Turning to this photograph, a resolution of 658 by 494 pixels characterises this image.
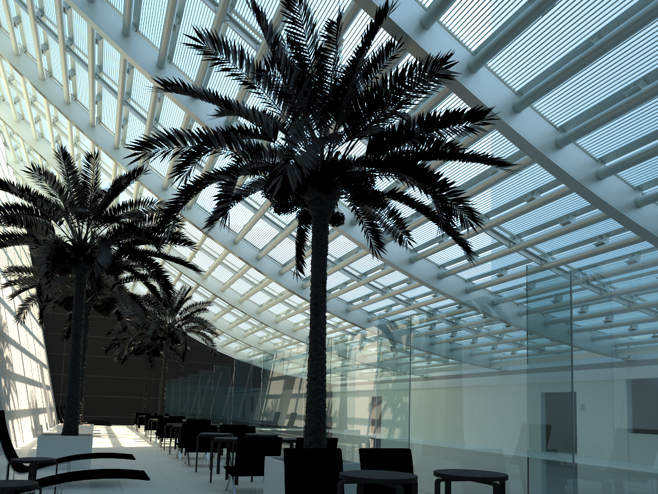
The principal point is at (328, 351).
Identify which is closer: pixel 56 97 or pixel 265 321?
pixel 56 97

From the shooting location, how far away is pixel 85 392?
3441 cm

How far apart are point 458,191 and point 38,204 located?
26.0ft

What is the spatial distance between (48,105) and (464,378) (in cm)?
1884

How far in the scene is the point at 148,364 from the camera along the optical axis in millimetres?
32942

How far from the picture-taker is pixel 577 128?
28.4ft

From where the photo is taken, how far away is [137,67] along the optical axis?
12.8 m

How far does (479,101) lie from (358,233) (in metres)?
6.12

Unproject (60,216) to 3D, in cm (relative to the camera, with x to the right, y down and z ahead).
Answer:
(-539, -271, 1126)

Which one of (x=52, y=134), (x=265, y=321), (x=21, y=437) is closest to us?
(x=21, y=437)

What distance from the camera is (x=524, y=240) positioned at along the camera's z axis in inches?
501

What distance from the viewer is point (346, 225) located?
565 inches

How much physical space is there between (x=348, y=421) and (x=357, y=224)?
6.74 metres

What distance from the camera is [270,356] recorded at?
12860 mm

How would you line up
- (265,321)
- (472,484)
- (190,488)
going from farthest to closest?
(265,321) → (190,488) → (472,484)

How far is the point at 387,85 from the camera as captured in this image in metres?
7.77

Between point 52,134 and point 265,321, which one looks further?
point 265,321

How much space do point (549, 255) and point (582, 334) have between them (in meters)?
8.74

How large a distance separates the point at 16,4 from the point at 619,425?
18594mm

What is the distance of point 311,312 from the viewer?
7.83 m

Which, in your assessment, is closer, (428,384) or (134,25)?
(428,384)

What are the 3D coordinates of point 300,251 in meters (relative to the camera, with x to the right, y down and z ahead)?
(-0.49, -1.72, 9.69)

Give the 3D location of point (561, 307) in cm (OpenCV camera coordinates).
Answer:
(211, -39, 508)
